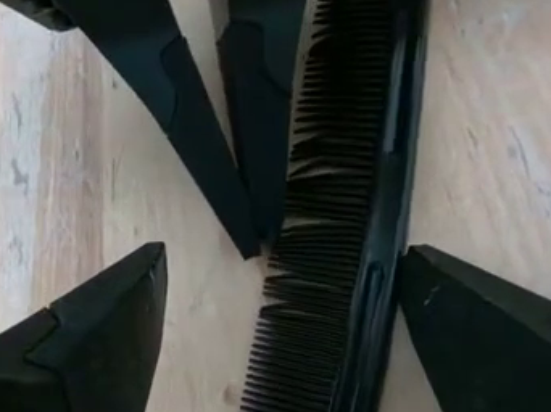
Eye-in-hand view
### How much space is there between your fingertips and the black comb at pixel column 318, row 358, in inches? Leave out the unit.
0.8

